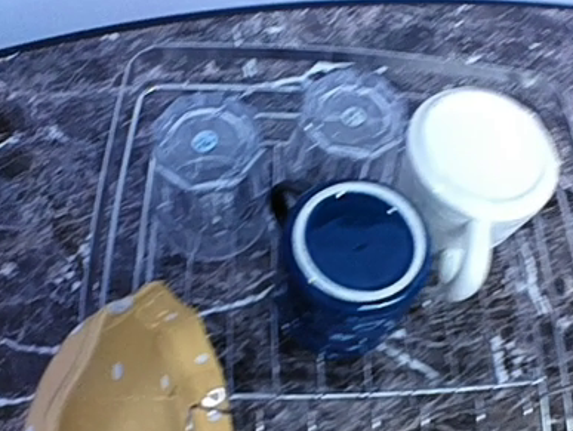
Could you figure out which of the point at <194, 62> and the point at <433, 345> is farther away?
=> The point at <194, 62>
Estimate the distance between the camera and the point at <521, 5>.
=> 546 mm
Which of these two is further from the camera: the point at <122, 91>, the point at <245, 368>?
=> The point at <122, 91>
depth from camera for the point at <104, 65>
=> 459 mm
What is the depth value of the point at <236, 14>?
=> 500 mm
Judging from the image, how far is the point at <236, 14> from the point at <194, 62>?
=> 80 mm
